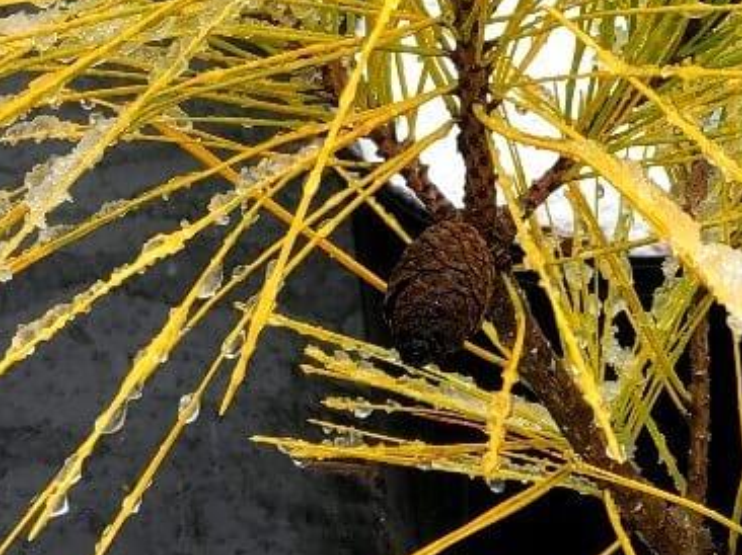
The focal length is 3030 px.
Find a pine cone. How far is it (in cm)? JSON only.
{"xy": [440, 290], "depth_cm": 72.5}
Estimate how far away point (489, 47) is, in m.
0.73
